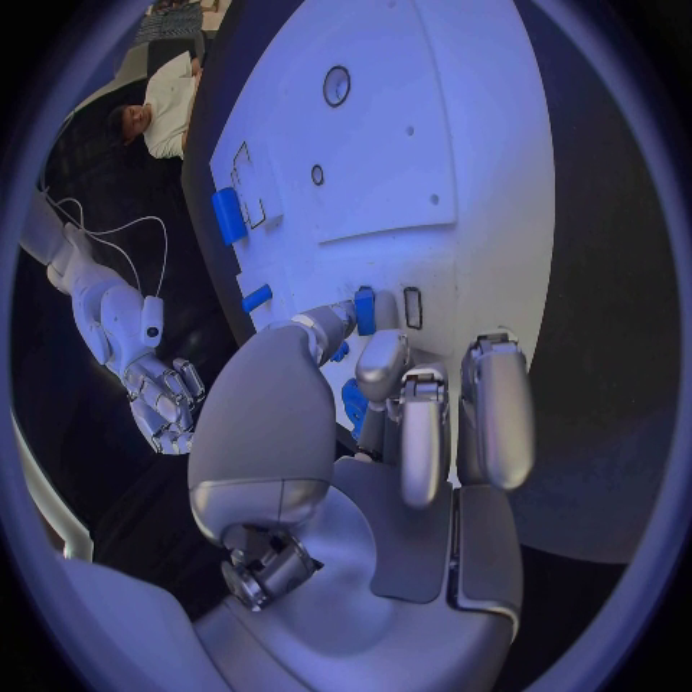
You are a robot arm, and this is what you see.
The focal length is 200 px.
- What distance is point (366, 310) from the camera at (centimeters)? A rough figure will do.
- 14 centimeters
